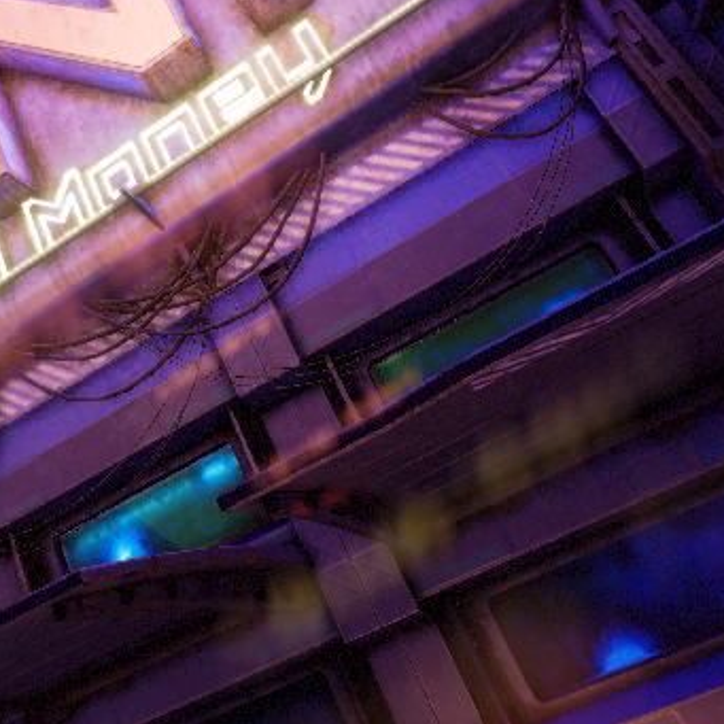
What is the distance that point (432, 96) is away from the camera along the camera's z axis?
26.4ft

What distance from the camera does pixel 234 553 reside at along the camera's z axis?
5576mm

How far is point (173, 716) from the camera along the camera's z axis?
772 centimetres

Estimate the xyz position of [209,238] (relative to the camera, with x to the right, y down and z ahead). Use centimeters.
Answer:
(-189, -148, 809)

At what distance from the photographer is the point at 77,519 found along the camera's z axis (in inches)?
350

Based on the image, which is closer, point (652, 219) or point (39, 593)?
point (39, 593)

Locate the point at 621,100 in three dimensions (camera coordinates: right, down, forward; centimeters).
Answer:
(268, -276, 780)

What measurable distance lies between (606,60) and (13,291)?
23.9 ft

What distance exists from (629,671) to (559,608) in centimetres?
84

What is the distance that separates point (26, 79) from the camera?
28.8ft

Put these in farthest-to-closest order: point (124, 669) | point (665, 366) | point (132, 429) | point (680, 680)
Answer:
point (132, 429)
point (124, 669)
point (680, 680)
point (665, 366)

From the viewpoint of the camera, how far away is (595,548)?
7.44 meters

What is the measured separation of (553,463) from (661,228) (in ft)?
9.83

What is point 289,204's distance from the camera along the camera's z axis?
318 inches

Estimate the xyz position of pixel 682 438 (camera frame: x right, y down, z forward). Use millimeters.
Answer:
(3016, 754, 7015)

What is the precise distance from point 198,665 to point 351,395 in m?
3.60

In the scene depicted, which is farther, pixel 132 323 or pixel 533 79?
pixel 132 323

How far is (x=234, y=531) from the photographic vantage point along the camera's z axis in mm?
8539

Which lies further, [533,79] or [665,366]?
[533,79]

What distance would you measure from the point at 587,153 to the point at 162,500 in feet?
21.8

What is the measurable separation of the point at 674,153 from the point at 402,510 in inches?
181

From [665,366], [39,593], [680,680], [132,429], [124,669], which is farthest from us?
[132,429]

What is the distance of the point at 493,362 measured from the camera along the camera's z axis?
122 inches
